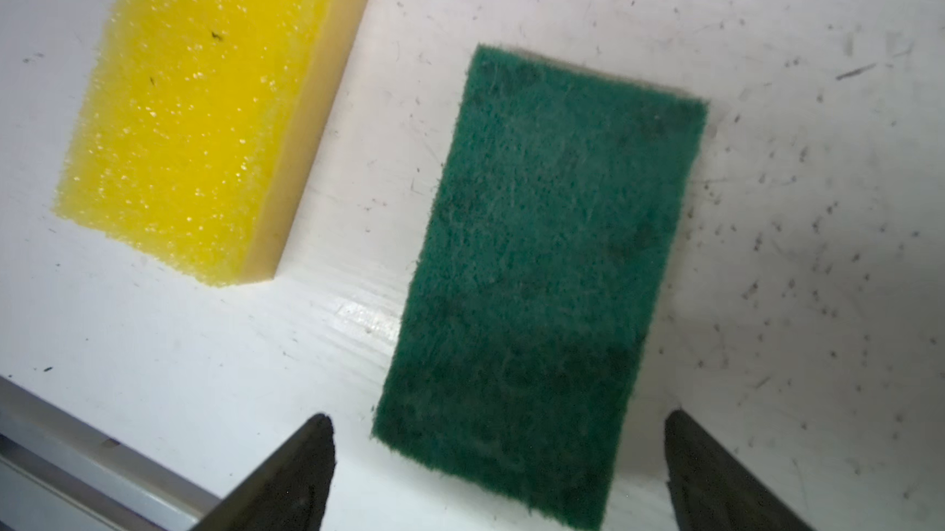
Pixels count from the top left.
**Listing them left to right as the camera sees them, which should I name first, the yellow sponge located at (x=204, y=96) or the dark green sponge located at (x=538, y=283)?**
the yellow sponge

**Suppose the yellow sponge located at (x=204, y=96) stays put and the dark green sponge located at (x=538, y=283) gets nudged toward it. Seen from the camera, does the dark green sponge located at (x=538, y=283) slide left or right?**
left

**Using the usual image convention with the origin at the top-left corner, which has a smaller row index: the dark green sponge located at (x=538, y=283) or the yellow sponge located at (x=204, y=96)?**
the yellow sponge

